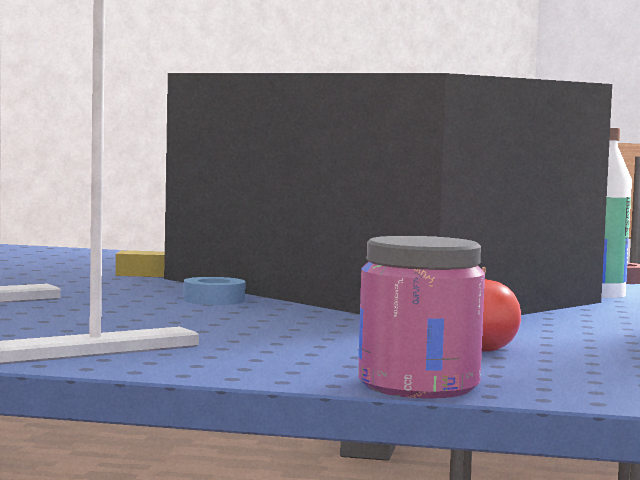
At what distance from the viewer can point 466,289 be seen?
83.2 cm

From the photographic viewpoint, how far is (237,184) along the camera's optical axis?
128.7 centimetres

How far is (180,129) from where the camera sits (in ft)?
4.42

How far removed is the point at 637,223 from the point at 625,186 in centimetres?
174.3

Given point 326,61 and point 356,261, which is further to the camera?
point 326,61

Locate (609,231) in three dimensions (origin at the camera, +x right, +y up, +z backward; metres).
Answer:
(0.299, 0.009, -1.325)

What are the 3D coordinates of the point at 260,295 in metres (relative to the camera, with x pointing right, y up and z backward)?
(-0.059, -0.055, -1.271)

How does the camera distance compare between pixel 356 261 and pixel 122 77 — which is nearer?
pixel 356 261

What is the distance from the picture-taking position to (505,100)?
45.39 inches

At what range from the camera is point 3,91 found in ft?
14.52

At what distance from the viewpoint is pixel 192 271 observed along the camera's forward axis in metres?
1.34

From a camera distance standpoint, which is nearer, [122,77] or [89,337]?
[89,337]

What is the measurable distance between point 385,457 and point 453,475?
23.54 inches

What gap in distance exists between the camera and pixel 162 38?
4.75 metres

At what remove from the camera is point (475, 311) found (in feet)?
2.76

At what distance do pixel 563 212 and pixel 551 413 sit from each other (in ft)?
1.49

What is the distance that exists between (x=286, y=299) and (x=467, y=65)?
4.50m

